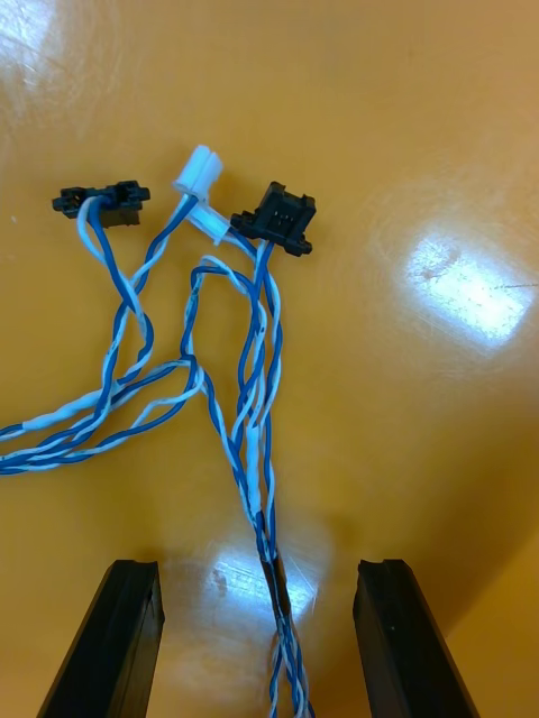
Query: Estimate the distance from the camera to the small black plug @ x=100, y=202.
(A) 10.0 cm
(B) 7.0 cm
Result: (B) 7.0 cm
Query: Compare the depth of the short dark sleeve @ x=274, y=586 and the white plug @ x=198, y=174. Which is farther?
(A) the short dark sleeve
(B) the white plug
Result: (A) the short dark sleeve
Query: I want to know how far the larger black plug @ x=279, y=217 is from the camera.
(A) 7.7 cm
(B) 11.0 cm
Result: (A) 7.7 cm
